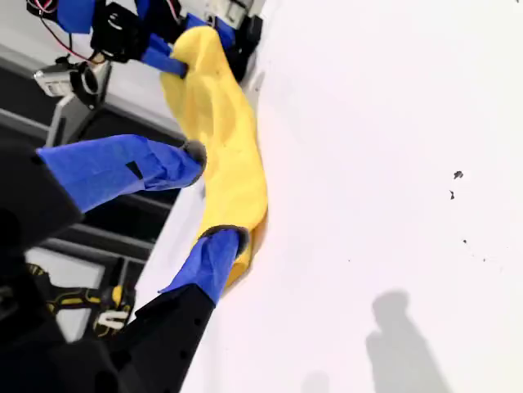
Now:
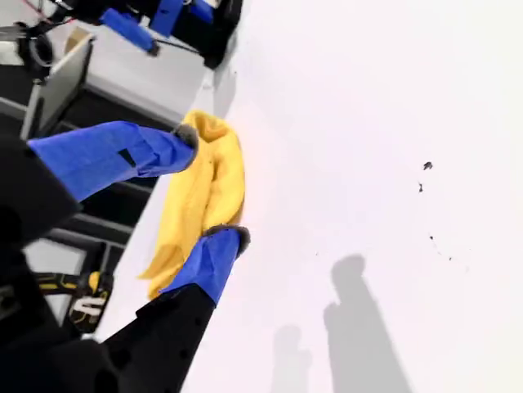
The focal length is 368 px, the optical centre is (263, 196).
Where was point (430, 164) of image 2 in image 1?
[460, 173]
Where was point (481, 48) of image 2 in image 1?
[505, 63]
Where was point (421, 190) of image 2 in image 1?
[452, 197]
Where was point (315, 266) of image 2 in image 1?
[349, 272]
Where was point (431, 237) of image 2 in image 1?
[465, 241]
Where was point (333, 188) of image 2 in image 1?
[363, 198]
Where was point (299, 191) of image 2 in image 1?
[328, 202]
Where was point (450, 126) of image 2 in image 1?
[478, 136]
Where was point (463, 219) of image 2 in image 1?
[496, 223]
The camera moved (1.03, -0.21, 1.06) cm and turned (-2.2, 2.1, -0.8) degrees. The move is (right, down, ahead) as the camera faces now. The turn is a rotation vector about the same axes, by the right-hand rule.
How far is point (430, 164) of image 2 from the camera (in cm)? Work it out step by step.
Match in image 1: (460, 173)
Lens distortion: small
Without the rotation = (460, 173) rotated by (2.2, -2.1, 0.8) degrees = (444, 162)
Disparity in x = 444 - 430 = 14 px
Pixels from centre = 444 - 263 = 181 px
Depth = (focal length × move right - pixels from centre × move ahead) / disparity = (368 × 1.03 - 181 × 1.06) / 14 = (379.04 - 191.86) / 14 = 187.18 / 14 = 13.4 cm
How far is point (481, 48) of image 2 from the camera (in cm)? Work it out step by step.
Match in image 1: (505, 63)
Lens distortion: small
Without the rotation = (505, 63) rotated by (2.2, -2.1, 0.8) degrees = (491, 53)
Disparity in x = 491 - 481 = 10 px
Pixels from centre = 491 - 263 = 228 px
Depth = (focal length × move right - pixels from centre × move ahead) / disparity = (368 × 1.03 - 228 × 1.06) / 10 = (379.04 - 241.68) / 10 = 137.36 / 10 = 13.7 cm
